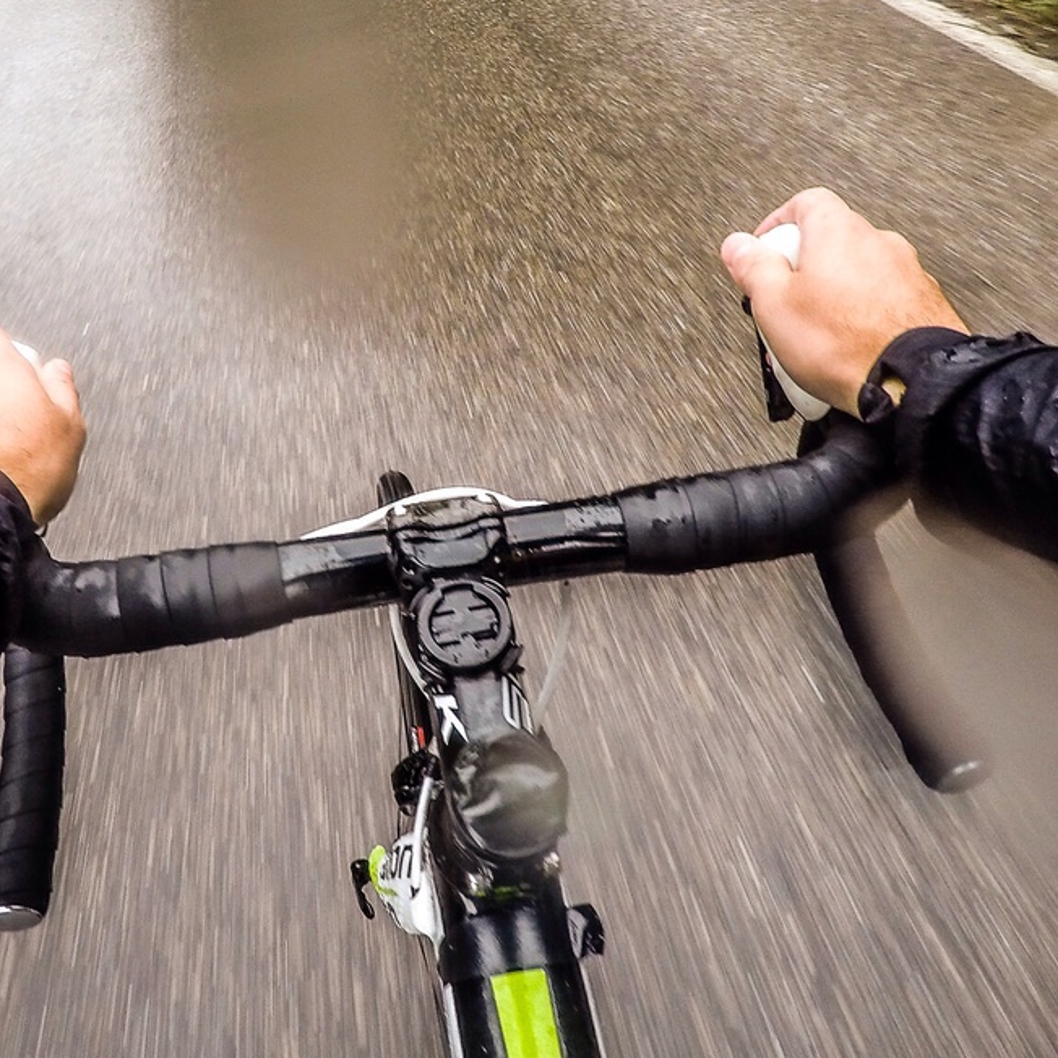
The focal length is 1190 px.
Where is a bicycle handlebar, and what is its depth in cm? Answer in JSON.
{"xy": [487, 550], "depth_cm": 53.6}
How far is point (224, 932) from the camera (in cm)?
63.9
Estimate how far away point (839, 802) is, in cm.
67.2
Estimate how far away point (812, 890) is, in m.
0.637
